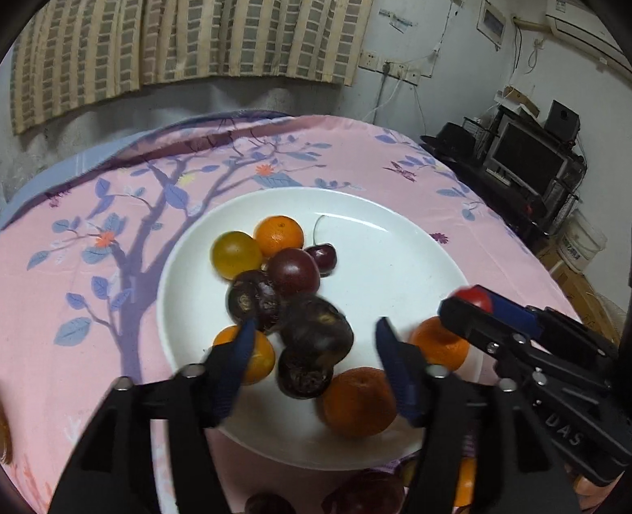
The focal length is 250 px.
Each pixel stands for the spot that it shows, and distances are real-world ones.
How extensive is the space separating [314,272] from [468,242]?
24.9cm

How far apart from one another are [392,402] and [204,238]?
0.594 feet

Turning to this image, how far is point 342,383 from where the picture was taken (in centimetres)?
12.1

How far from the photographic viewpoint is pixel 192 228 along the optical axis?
186 millimetres

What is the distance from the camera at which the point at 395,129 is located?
105.7 centimetres

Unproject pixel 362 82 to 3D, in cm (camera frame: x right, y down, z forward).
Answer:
(20.0, -75.0, 86.8)

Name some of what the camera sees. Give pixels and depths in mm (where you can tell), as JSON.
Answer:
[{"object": "yellow tomato", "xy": [236, 254], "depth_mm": 175}, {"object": "cherry", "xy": [324, 258], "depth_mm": 204}, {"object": "dark plum", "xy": [293, 271], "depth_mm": 169}, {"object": "red fruit", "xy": [363, 493]}, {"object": "white plate", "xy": [399, 221], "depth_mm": 259}, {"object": "dark TV stand", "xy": [494, 190], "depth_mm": 807}]

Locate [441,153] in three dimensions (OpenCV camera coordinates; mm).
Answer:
(624, -519, 1057)

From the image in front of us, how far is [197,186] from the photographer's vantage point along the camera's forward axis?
0.282 metres

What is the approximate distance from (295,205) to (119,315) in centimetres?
19.9

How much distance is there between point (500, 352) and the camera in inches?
3.17

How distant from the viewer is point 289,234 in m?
0.201

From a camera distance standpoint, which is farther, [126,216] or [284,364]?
[126,216]

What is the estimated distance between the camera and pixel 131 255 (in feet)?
0.628

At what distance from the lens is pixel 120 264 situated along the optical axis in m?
0.182

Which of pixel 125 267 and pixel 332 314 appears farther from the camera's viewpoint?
pixel 125 267

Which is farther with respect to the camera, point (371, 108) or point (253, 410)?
point (371, 108)

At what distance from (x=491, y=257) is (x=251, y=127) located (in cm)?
44.8
